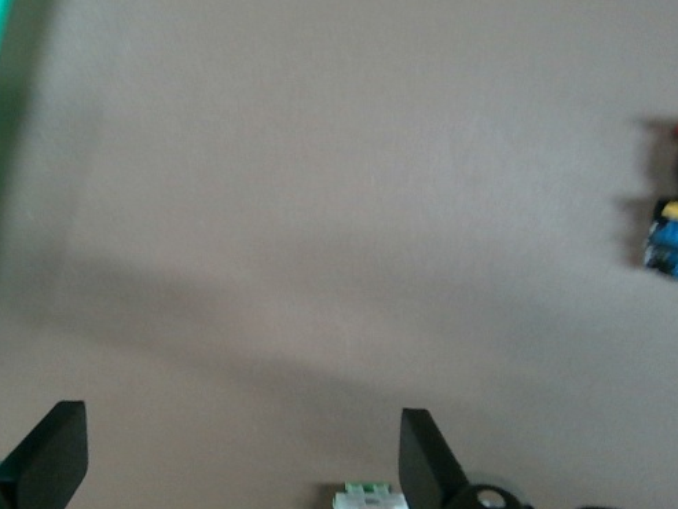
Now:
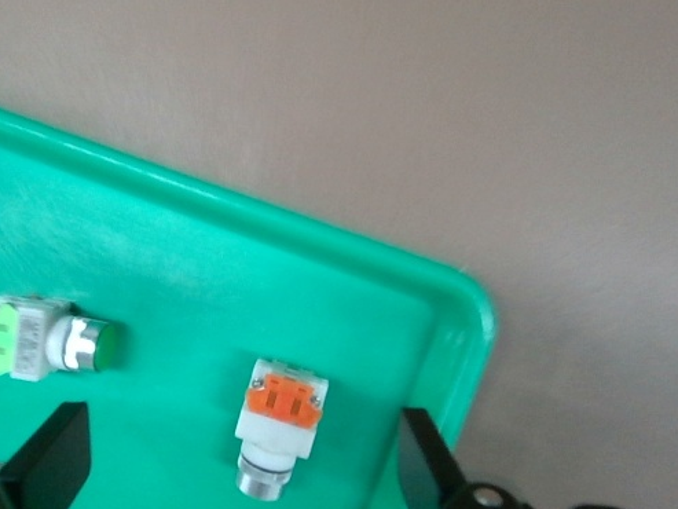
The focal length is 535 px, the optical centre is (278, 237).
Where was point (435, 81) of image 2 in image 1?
out of view
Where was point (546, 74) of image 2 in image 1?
out of view
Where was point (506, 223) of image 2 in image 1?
out of view
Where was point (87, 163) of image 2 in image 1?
out of view
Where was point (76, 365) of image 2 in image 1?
out of view
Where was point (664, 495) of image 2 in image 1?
[271, 92]
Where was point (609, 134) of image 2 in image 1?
out of view
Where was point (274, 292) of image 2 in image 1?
out of view
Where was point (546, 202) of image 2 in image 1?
out of view
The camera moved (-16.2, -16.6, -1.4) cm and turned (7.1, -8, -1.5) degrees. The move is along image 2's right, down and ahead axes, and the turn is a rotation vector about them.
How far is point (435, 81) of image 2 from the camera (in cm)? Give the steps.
Match in image 1: out of view, so can't triangulate
Depth: about 27.1 cm
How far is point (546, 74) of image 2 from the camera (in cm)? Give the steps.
Match in image 1: out of view, so can't triangulate
Depth: about 26.6 cm
